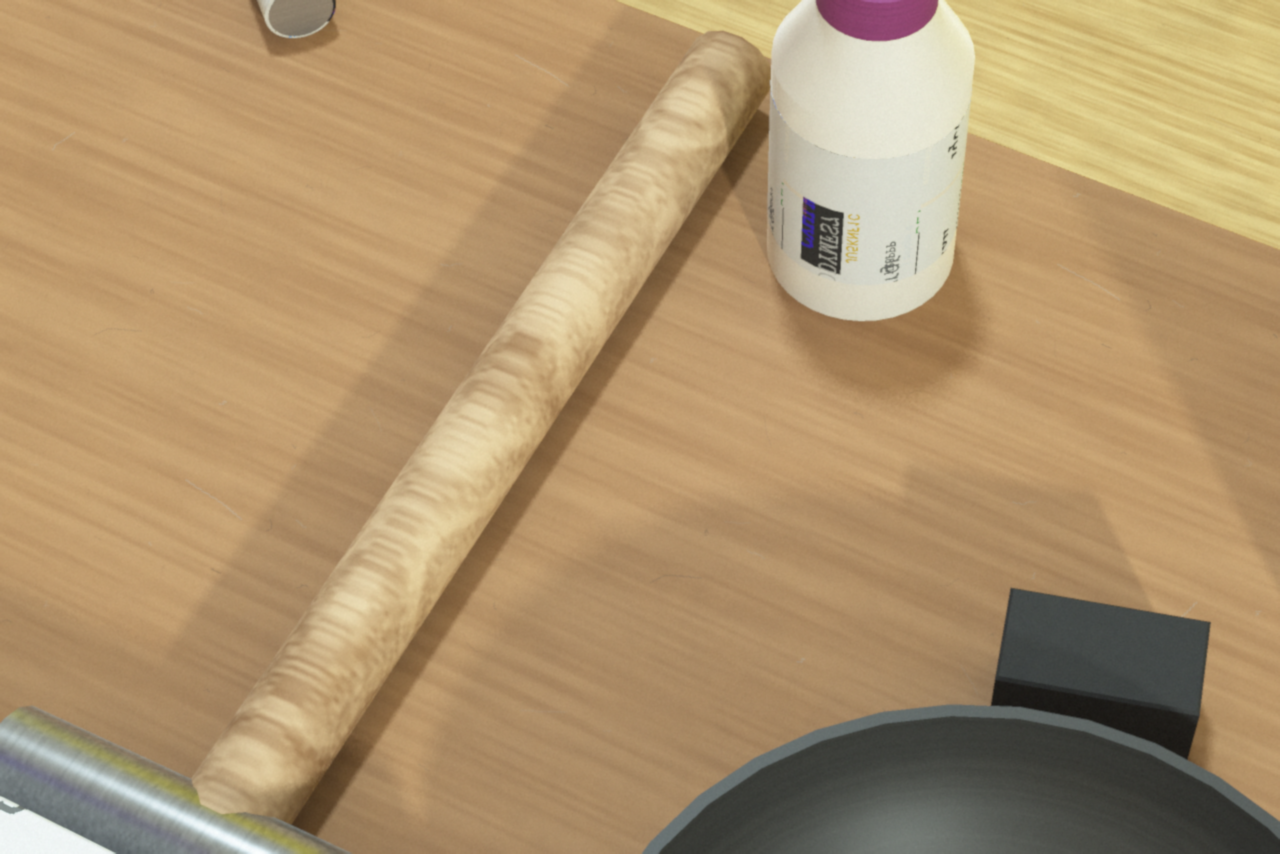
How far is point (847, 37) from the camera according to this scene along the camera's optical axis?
0.670 m

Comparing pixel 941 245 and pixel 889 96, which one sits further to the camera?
pixel 941 245

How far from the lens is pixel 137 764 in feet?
2.081

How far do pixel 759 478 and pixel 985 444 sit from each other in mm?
59

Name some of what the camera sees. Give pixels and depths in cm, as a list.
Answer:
- block [1104, 666]: 63.7 cm

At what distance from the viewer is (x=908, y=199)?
2.297 ft

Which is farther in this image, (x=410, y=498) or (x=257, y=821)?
(x=410, y=498)

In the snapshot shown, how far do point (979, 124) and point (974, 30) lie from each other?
86mm

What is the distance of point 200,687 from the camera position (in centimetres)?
67.4

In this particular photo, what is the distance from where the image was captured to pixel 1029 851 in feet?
2.043

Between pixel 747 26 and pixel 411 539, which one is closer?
pixel 411 539

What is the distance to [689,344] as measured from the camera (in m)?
0.733

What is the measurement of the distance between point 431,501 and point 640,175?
11.6cm

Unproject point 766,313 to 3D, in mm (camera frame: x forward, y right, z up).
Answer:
(739, 34, 30)

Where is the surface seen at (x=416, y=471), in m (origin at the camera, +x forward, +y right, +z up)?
(0.681, -0.055, -0.011)

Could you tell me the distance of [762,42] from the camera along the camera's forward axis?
6.215 feet

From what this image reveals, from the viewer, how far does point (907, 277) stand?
0.726 meters

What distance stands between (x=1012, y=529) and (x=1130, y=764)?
102 mm
